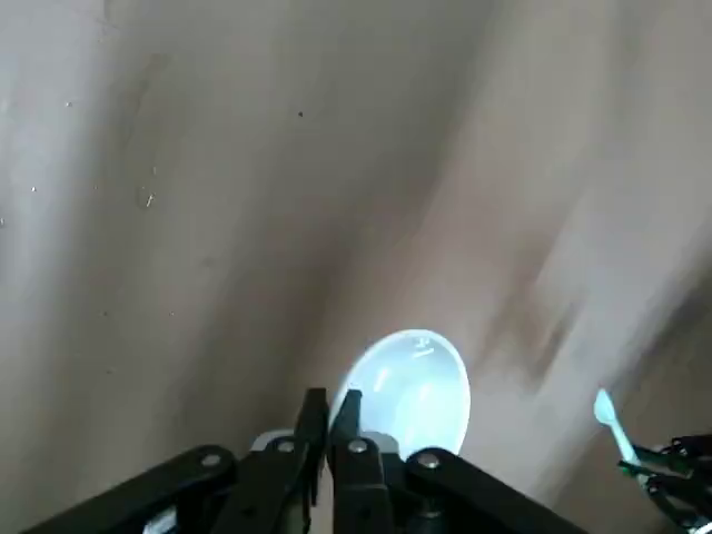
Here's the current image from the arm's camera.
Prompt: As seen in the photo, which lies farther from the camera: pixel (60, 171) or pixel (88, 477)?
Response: pixel (88, 477)

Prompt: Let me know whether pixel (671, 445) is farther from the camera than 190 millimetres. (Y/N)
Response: Y

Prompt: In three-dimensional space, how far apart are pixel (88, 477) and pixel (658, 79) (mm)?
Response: 724 millimetres

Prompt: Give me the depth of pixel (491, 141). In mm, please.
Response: 428 millimetres

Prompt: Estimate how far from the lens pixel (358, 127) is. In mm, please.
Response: 374 millimetres

